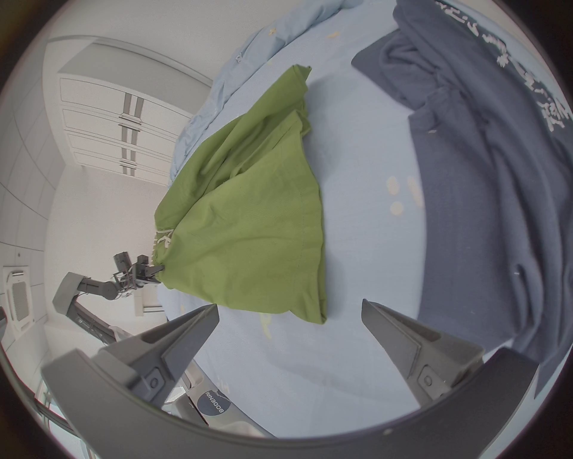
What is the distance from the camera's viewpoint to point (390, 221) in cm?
10.6

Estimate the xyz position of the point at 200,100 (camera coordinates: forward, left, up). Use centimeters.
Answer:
(102.7, 76.7, 116.1)

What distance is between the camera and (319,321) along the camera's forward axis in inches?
4.81

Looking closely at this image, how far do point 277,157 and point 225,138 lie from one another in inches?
5.13

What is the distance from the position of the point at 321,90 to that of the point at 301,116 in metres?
0.071

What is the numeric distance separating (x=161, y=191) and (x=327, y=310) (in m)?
2.922

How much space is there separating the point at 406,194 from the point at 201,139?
781mm

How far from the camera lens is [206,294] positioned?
0.241 meters

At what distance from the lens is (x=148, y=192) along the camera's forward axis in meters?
1.904

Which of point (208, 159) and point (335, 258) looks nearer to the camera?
point (335, 258)

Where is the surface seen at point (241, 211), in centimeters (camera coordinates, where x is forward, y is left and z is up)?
(18.8, 5.5, 2.3)

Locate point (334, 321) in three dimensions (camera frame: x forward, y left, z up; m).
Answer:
(0.121, -0.043, -0.080)

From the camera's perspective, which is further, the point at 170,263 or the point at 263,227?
the point at 170,263

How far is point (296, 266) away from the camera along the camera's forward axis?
0.490 ft

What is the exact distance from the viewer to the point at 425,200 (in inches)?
3.52

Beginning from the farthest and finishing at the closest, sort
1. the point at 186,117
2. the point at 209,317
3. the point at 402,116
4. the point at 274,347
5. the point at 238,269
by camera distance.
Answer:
the point at 186,117 → the point at 238,269 → the point at 274,347 → the point at 402,116 → the point at 209,317

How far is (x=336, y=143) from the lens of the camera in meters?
0.148

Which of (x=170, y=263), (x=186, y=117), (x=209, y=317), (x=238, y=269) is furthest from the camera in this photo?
(x=186, y=117)

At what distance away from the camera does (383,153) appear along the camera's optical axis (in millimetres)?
115

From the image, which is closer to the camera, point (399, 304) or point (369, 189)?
point (399, 304)

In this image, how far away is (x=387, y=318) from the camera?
0.062 m

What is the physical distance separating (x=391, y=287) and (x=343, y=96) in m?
0.216

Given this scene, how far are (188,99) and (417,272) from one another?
5.595 ft
